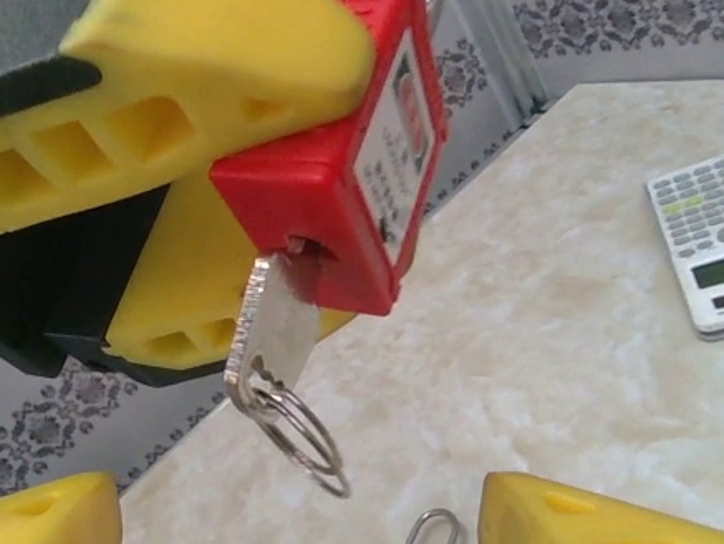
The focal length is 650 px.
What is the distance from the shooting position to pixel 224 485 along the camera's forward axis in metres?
0.53

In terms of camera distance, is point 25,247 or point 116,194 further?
point 25,247

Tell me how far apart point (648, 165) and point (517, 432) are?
0.921 feet

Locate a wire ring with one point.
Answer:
(308, 432)

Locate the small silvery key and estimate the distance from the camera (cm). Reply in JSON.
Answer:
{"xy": [277, 324], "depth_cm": 9.6}

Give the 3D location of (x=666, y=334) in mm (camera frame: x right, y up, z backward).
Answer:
(192, -39, -434)

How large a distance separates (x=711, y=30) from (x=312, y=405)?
18.86 inches

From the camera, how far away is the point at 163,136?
9.0 centimetres

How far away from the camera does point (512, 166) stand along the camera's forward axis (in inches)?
27.34

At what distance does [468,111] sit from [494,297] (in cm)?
33.2

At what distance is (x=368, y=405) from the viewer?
523 mm

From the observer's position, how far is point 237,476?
535 mm

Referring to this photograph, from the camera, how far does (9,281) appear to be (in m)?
0.13

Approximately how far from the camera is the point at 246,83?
82mm

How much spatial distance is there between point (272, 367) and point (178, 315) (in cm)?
3.8

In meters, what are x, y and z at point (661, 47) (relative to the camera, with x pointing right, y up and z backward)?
(0.285, 0.215, -0.646)

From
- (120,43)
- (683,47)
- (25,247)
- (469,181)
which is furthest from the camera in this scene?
(469,181)

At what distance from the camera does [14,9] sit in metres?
0.08
